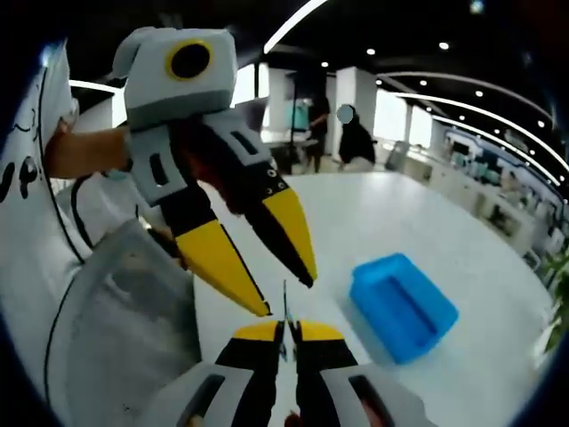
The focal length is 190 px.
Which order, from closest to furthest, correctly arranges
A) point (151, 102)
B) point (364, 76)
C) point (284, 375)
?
point (151, 102), point (284, 375), point (364, 76)

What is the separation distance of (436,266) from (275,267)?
372mm

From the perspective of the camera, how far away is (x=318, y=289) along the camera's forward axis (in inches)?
11.64

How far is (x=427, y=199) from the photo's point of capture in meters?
0.68

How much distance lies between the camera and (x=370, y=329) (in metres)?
0.23

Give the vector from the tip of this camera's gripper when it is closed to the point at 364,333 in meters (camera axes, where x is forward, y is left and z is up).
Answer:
(0.097, -0.109, -0.094)

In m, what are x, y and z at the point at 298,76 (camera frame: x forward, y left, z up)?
(1.439, -0.112, 1.482)

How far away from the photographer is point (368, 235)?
1.420 feet

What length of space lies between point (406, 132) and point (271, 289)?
5.50 metres

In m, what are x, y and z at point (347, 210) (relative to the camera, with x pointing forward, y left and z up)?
(0.540, -0.180, 0.045)

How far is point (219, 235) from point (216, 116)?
0.266ft

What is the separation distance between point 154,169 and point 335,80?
183.76 inches

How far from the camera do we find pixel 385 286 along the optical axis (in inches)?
11.50

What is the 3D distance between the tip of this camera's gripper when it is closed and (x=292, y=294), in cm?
16.9

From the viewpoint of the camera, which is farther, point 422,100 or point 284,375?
point 422,100

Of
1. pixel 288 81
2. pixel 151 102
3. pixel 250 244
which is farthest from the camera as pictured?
pixel 288 81

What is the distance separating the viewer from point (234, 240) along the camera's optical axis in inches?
15.71

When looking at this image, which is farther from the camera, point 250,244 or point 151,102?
point 250,244

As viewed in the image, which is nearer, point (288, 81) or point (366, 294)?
point (366, 294)

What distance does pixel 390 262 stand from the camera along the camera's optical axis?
11.53 inches

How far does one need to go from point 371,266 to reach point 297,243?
22.4 centimetres

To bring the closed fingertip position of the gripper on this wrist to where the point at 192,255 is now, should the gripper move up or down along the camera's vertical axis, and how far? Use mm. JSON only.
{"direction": "up", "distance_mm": 49}

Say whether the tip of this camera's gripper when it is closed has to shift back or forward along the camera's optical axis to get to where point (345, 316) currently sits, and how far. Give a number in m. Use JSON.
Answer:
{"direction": "forward", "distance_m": 0.125}

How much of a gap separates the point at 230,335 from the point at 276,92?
4.27 m

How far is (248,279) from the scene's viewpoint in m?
0.08

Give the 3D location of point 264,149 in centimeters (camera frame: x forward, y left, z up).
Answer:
(10.8, 1.4, 4.6)

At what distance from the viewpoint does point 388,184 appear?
800 mm
